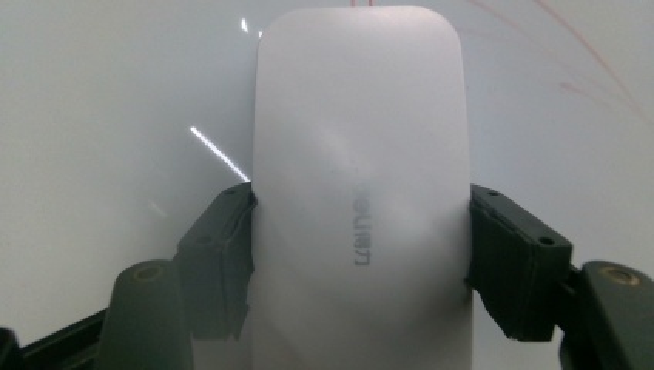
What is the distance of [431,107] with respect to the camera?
92 millimetres

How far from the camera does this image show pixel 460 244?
0.089m

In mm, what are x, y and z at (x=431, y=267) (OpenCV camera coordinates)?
(28, 22, 88)

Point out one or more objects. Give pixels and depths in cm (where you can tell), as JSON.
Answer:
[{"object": "eraser", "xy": [363, 193], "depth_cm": 8.9}, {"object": "whiteboard", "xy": [101, 93]}]

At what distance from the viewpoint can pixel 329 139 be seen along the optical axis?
0.299 ft

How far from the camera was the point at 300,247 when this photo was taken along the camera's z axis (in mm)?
90

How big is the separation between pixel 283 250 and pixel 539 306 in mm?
60

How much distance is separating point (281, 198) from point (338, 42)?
4.7 cm

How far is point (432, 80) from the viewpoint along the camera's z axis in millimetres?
93

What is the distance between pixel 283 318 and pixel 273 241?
0.021m

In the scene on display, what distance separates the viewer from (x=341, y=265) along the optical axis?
0.291 feet

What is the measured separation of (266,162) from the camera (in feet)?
0.301

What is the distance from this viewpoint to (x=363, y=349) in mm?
88

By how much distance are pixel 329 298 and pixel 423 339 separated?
0.027 m

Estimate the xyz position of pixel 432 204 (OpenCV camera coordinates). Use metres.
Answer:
(0.028, 0.005, 0.089)
